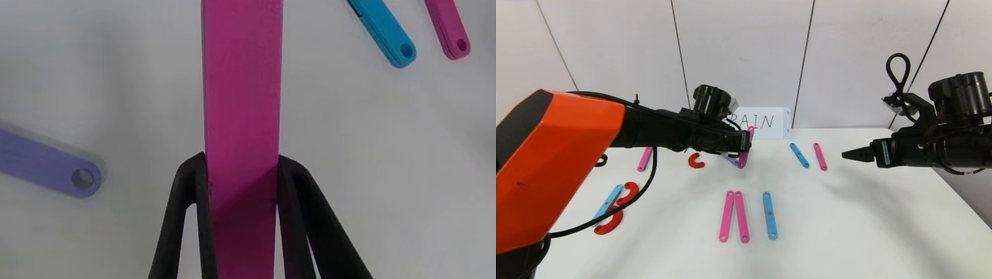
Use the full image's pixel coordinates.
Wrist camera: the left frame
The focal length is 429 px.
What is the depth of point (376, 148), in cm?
27.0
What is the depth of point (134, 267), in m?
0.210
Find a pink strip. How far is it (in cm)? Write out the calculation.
Pixel: (243, 85)
Endpoints: (207, 165), (278, 165)
Span in the image = 278 - 207 = 71 px
True span ≈ 2.0 cm
Distance from the camera = focal length * true span / span in the image = 429 * 2.0 / 71 = 12.1 cm
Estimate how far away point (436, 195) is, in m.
0.281
